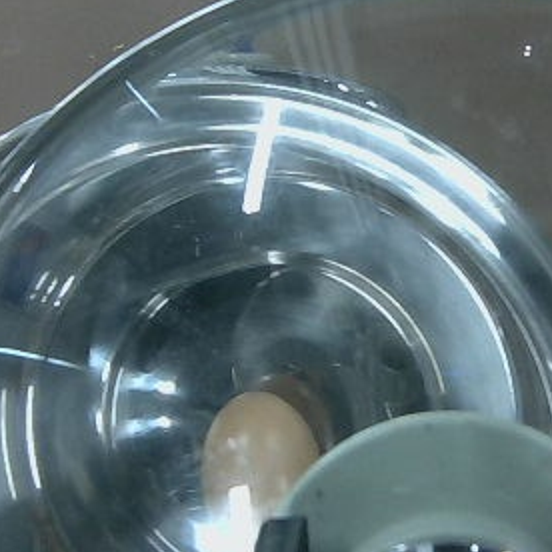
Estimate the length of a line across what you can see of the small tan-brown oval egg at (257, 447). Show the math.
True size ≈ 3.4 cm
Opposite edges: (209, 507), (291, 406)
Size in pixels = √((291 − 209)² + (507 − 406)²) = 130 px
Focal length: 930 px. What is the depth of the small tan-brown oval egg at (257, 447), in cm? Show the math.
Distance = focal length × true size / size in pixels = 930 × 3.4 / 130 = 24.3 cm
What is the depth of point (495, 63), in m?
0.373
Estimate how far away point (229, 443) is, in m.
0.251
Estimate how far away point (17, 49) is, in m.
0.406
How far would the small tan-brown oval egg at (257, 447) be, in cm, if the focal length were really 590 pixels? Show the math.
Distance = focal length × true size / size in pixels = 590 × 3.4 / 130 = 15.4 cm
